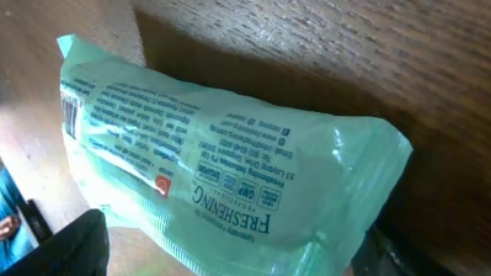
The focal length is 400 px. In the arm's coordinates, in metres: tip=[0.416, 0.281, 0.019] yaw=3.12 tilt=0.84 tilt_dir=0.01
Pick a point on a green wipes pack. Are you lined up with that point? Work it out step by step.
Green wipes pack: at (252, 182)
Spot straight below the gripper: (228, 231)
Error right in the picture ≈ 0.004 m
Error up in the picture ≈ 0.016 m
Picture right, in the arm's axes = (cos(yaw), sin(yaw)) = (cos(3.12), sin(3.12)) = (-1.000, 0.022)
Picture up, in the arm's axes = (-sin(yaw), cos(yaw)) = (-0.022, -1.000)
Move = error right · picture right + error up · picture up = 0.004 · (-1.000, 0.022) + 0.016 · (-0.022, -1.000) = (-0.004, -0.016) m
New position = tip + move = (0.416, 0.281) + (-0.004, -0.016) = (0.412, 0.265) m
Length of the move = √((-0.004)² + (-0.016)²) = 0.016 m
Lined up (within 0.02 m)? 0.016 < 0.02, so yes
